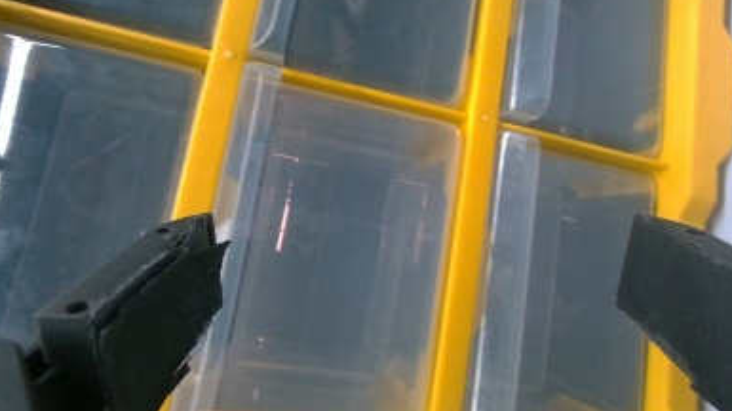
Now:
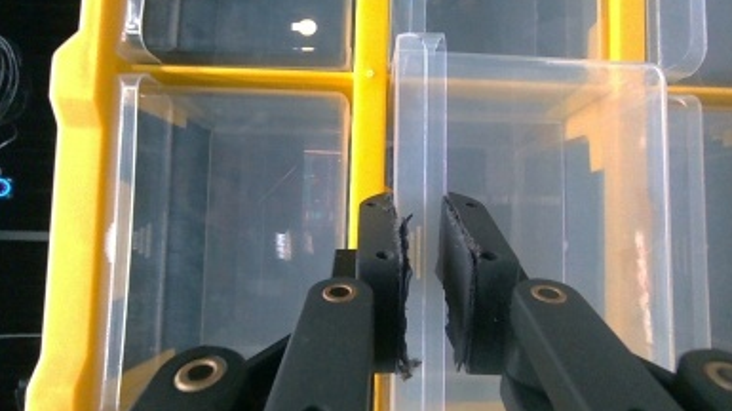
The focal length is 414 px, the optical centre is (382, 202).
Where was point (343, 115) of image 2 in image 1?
[195, 94]
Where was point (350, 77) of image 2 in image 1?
[207, 54]
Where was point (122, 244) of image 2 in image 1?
out of view
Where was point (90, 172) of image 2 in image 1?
out of view
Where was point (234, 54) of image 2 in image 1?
[83, 4]
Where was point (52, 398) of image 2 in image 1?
out of view
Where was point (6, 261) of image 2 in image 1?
out of view
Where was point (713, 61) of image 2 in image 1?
[562, 113]
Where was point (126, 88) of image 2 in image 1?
out of view
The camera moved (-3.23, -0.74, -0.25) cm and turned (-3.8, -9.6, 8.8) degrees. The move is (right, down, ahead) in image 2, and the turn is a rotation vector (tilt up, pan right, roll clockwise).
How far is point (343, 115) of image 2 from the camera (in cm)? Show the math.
Same point in image 1: (195, 94)
Lens distortion: small
With the camera's turn undone = (195, 94) rotated by (3.8, 9.6, -8.8) degrees = (255, 95)
Disparity in x = 255 − 343 = -88 px
Pixels from centre = 255 − 382 = -127 px
Depth = (focal length × move right − pixels from centre × move ahead) ÷ disparity = (414 × (-3.23) − (-127) × (-0.25)) ÷ (-88) = (-1337.22 − 31.75) ÷ (-88) = -1368.97 ÷ (-88) = 15.6 cm
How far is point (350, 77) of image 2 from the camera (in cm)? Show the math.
Same point in image 1: (207, 54)
Lens distortion: small
With the camera's turn undone = (207, 54) rotated by (3.8, 9.6, -8.8) degrees = (259, 55)
Disparity in x = 259 − 350 = -91 px
Pixels from centre = 259 − 382 = -123 px
Depth = (focal length × move right − pixels from centre × move ahead) ÷ disparity = (414 × (-3.23) − (-123) × (-0.25)) ÷ (-91) = (-1337.22 − 30.75) ÷ (-91) = -1367.97 ÷ (-91) = 15.0 cm
